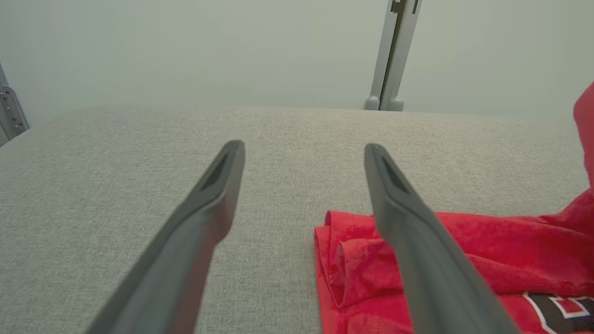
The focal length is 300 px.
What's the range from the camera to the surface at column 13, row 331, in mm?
183 mm
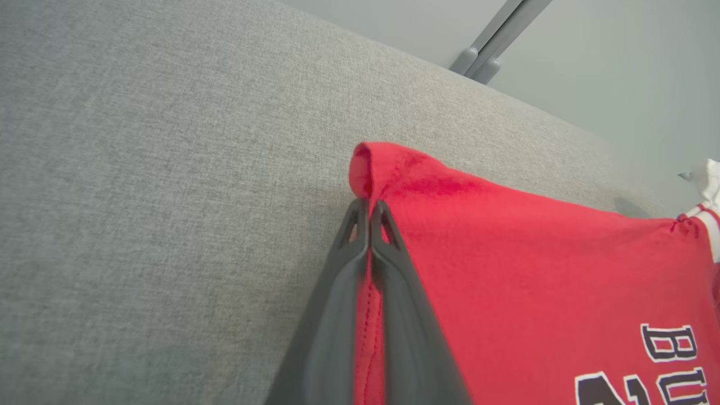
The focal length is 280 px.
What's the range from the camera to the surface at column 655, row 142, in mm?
837 mm
